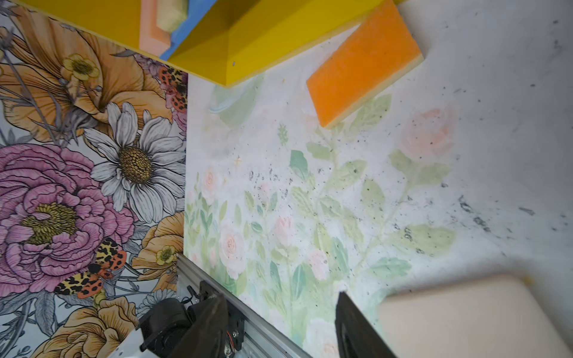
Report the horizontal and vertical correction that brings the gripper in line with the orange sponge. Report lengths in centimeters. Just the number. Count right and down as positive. (9.3, -10.3)
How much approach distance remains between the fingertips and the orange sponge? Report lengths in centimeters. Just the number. 19.0
